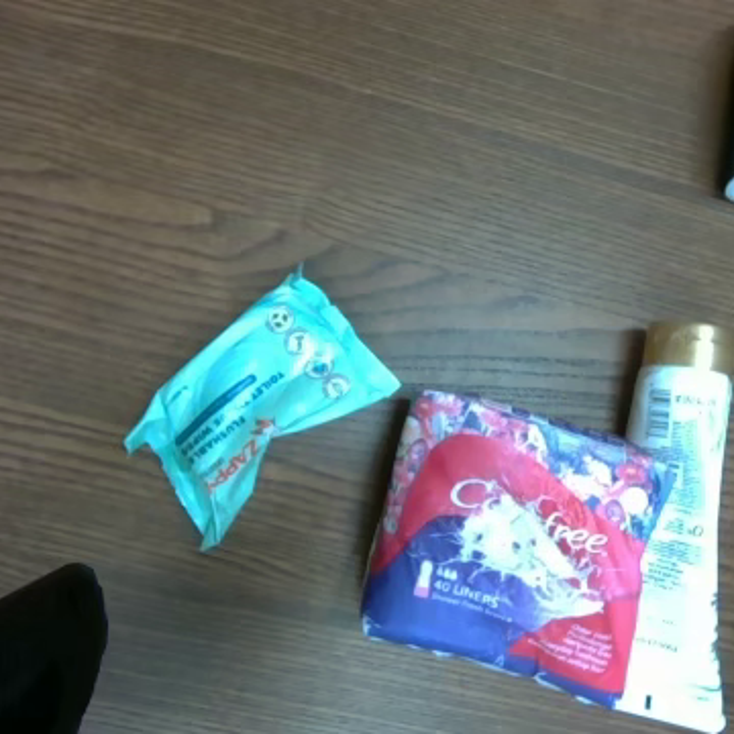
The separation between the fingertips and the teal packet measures 249 millimeters.
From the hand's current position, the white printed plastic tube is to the right.
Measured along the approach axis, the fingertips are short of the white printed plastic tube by 232 millimeters.
